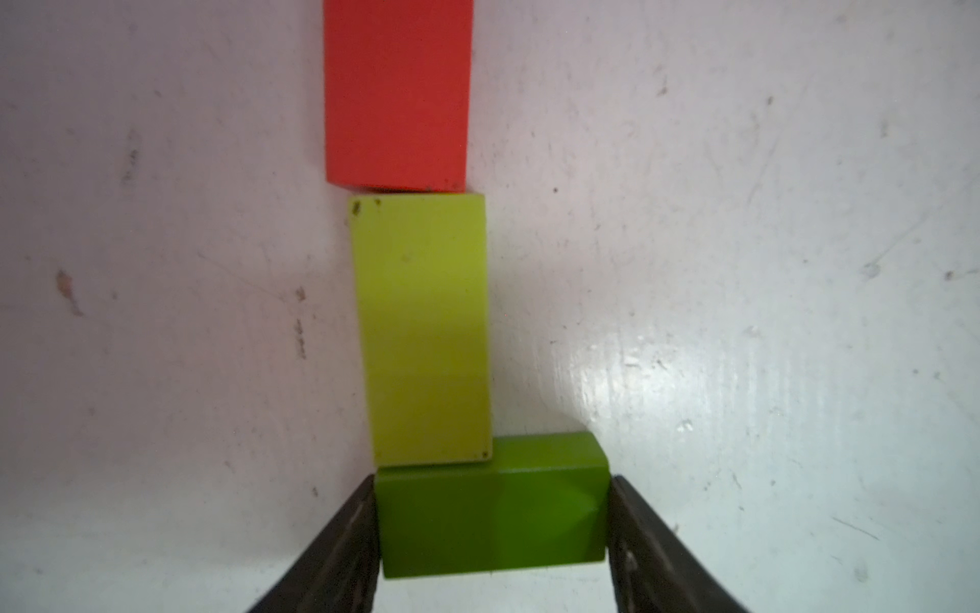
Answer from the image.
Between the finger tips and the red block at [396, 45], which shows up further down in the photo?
the finger tips
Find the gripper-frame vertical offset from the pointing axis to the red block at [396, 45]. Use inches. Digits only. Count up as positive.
3.9
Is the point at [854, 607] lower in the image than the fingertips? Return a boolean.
true
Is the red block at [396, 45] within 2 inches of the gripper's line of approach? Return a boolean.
false
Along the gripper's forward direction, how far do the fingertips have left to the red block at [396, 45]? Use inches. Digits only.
0.8
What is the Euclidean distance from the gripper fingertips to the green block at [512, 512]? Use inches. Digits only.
0.4
